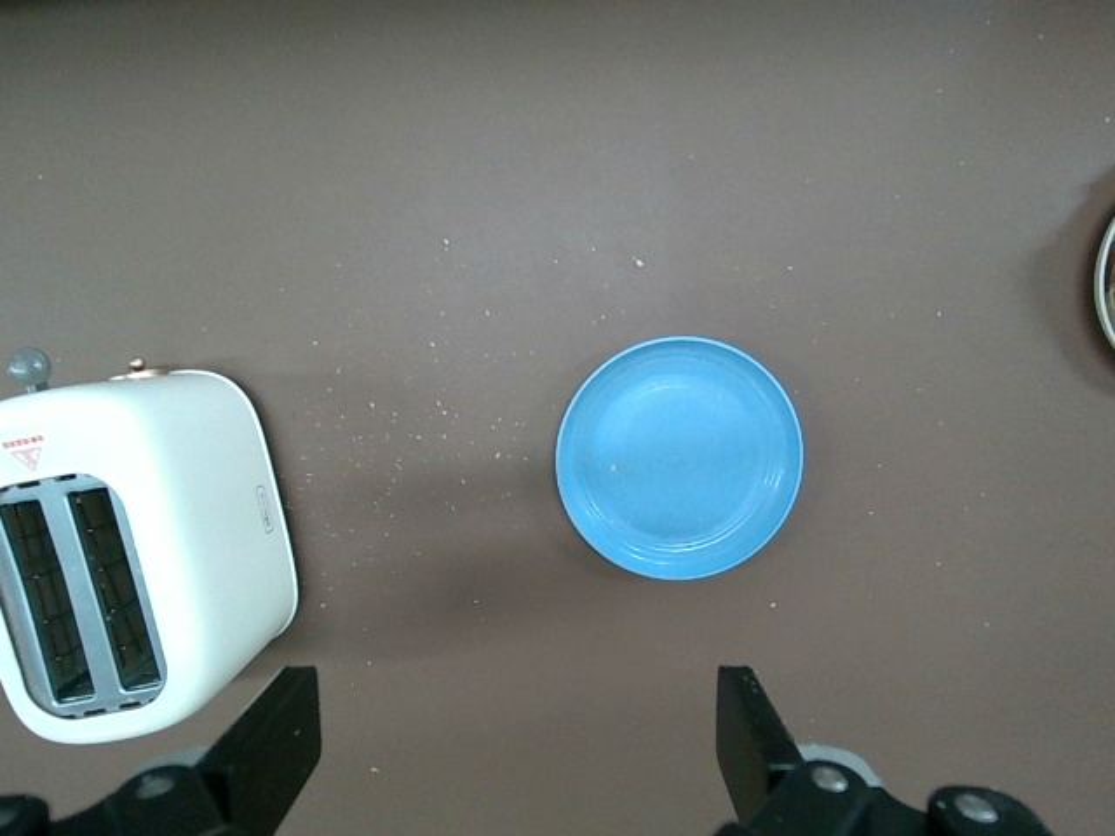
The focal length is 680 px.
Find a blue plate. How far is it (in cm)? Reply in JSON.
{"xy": [678, 457], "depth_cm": 55.4}
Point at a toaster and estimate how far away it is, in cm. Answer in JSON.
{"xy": [131, 549], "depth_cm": 39.7}
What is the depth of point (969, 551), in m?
0.575
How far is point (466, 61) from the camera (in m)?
0.519
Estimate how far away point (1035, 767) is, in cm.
60.2
